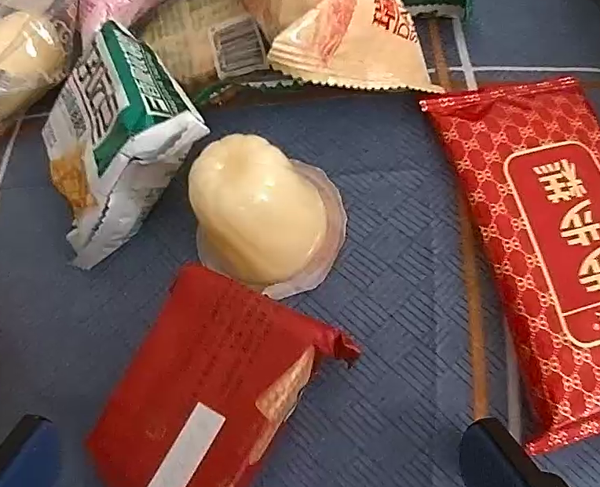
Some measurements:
what is distance of pixel [8, 428] to the camera
Answer: 142 millimetres.
What is the distance between the camera and pixel [349, 483]?
Answer: 116 millimetres.
Find the distance between pixel [334, 241] and the camera.
Answer: 141 millimetres.
Relative to pixel [509, 349], how far back does pixel [76, 78] sit?
Answer: 29 millimetres.
Estimate the distance between the camera and pixel [69, 154].
Answer: 147 millimetres.
